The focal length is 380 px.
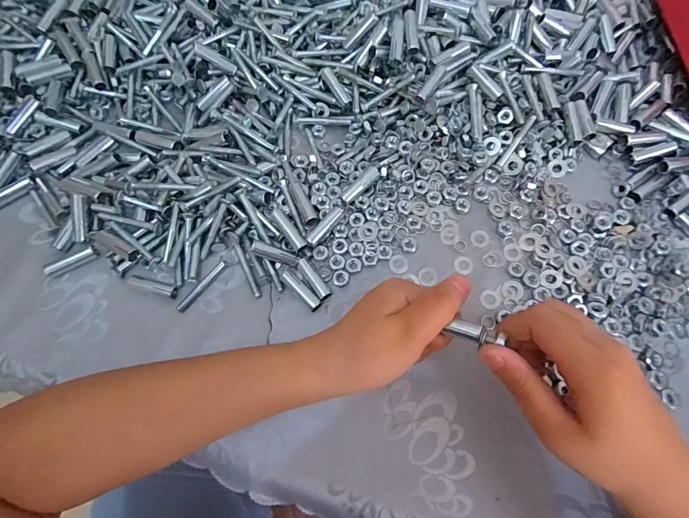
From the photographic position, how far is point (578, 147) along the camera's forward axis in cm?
35.0

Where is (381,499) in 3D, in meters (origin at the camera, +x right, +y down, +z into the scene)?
(0.025, 0.163, 0.256)

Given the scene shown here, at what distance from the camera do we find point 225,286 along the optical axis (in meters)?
0.31

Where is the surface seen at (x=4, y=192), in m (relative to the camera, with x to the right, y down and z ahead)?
(-0.301, -0.058, 0.333)

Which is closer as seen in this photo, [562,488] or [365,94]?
[562,488]

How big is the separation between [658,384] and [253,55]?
0.44 metres

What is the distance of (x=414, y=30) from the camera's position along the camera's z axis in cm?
34.3

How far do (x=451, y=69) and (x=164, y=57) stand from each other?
0.28 metres

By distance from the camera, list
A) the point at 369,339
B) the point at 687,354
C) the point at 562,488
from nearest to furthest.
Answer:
the point at 369,339
the point at 562,488
the point at 687,354

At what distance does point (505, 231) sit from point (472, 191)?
0.148ft

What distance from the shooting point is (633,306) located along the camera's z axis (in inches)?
11.61

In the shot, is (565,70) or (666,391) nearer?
(666,391)

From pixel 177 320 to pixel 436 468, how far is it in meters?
0.22

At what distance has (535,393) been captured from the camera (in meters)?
0.20

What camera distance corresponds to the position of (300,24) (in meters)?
0.38

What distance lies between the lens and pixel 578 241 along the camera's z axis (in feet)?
1.04

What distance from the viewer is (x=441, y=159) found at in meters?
0.34

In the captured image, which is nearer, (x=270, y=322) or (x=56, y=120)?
(x=270, y=322)

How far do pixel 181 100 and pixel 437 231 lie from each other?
0.28 m

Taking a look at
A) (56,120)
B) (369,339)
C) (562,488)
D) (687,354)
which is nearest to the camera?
(369,339)

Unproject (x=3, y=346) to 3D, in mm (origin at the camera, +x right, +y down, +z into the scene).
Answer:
(-267, 69, 294)

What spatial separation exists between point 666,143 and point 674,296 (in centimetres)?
14.2

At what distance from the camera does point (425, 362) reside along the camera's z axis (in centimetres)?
28.4
